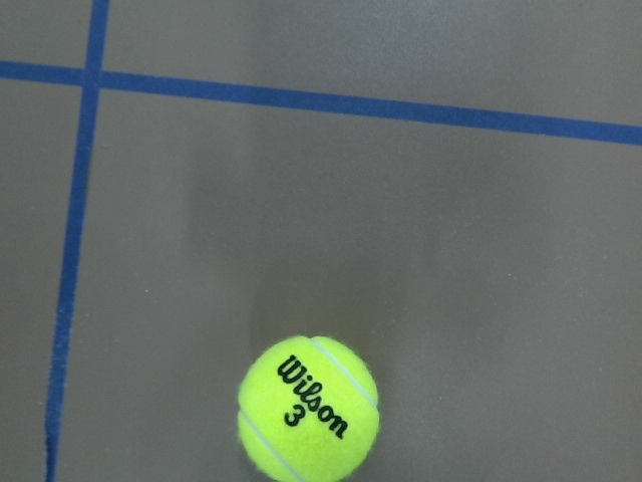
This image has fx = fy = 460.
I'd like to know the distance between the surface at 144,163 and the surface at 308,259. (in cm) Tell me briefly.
Estimated: 11 cm.
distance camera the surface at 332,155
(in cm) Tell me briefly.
Close to 26 cm.
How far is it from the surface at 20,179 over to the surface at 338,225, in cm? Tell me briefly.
Somewhere around 19 cm.
